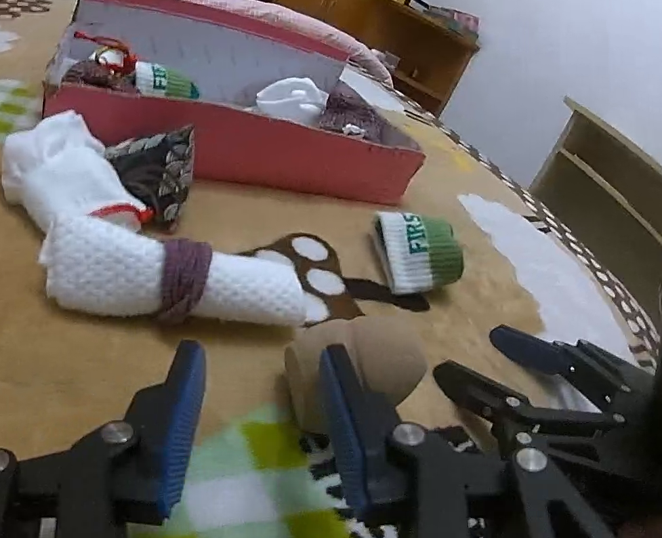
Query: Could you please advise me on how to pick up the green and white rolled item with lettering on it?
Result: Please grip it gently around its sides so that the soft roll keeps its shape and doesn't come undone.
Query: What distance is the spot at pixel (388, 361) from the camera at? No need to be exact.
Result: 0.13 metres
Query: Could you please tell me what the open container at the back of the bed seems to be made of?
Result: It seems to be made of cardboard.
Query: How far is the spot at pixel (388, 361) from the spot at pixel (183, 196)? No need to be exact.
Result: 0.13 metres
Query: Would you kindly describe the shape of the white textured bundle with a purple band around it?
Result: It is a long roll, roughly like a cylinder.
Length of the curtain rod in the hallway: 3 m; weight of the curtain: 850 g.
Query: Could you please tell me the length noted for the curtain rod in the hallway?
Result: The noted length of the curtain rod is 3 m.
